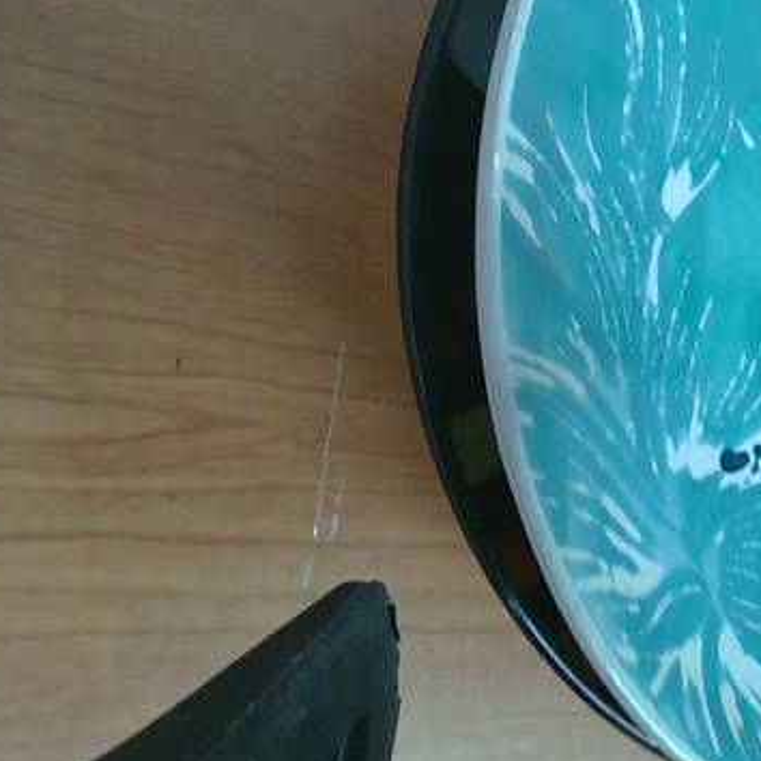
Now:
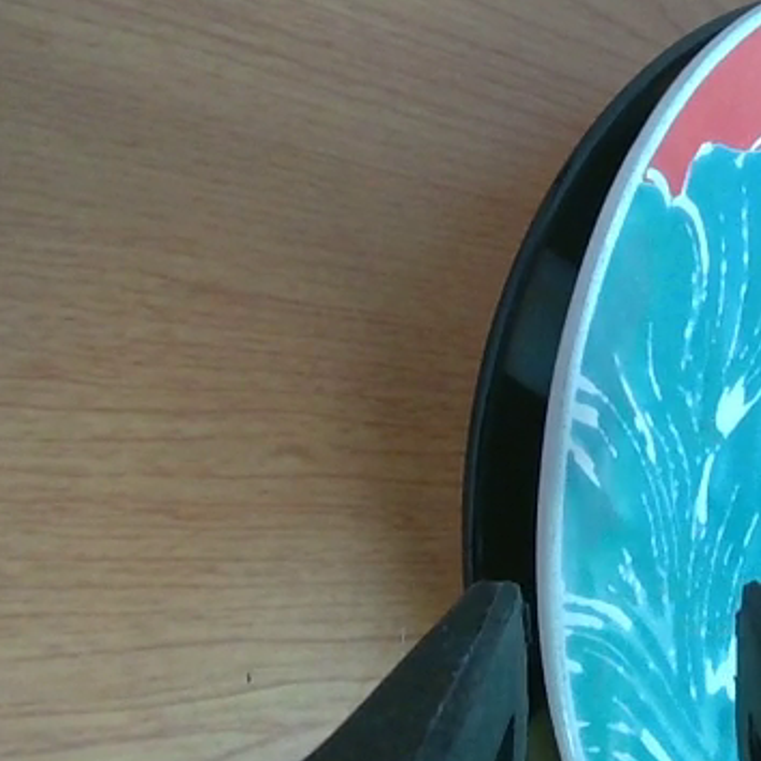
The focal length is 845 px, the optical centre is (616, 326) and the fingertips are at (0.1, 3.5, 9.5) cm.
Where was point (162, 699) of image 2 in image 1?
[85, 366]
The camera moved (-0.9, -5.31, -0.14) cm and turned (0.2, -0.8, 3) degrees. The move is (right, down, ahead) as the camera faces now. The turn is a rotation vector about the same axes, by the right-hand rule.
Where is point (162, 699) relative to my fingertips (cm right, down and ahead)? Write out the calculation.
In image 1: (85, 366)
Lens distortion: small
Without the rotation = (85, 366) rotated by (-0.2, 0.8, -3) degrees = (104, 396)
Disparity in y = 396 − 699 = -303 px
Pixels from centre = 396 − 326 = 70 px
Depth = (focal length × move down − pixels from centre × move ahead) ÷ disparity = (845 × (-5.31) − 70 × (-0.14)) ÷ (-303) = (-4486.95 − (-9.8)) ÷ (-303) = -4477.15 ÷ (-303) = 14.8 cm
Right of the camera ≈ -8.1 cm
Down from the camera ≈ 6.6 cm
Offset = (right, down, depth) − fingertips = (-8.1, 6.6, 14.8) − (0.1, 3.5, 9.5) = (-8.2, 3.1, 5.3) cm
Between the fingers? no
